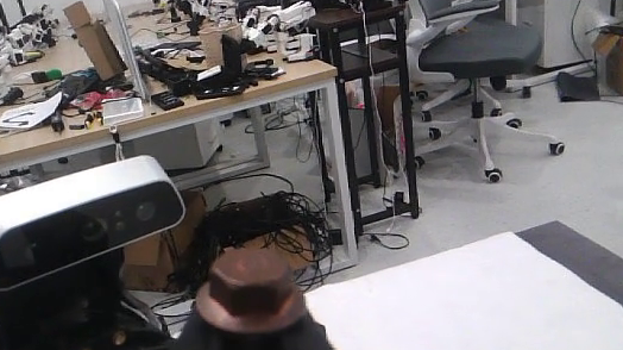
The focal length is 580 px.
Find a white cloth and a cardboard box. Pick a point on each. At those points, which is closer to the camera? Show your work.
White cloth: at (482, 341), depth ~ 66.5 cm
Cardboard box: at (611, 47), depth ~ 301.5 cm
Compare the depths: 66.5 < 301.5
Closer: white cloth
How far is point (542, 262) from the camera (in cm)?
77.1
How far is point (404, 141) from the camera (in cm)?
240.5
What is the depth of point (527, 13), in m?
3.43
